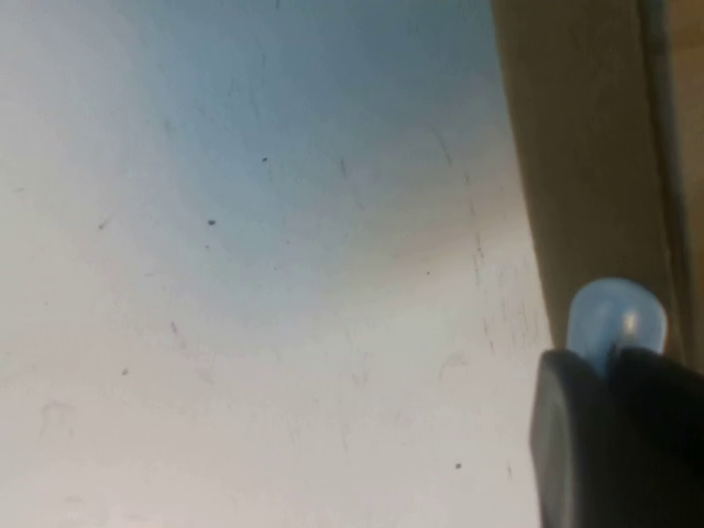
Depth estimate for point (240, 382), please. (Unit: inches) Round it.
11
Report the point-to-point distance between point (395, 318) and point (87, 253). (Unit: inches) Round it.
6
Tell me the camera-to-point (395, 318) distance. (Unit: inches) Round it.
13
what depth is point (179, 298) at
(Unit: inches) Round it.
11
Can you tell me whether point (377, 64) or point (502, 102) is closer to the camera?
point (377, 64)
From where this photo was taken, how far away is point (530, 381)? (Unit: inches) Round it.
16
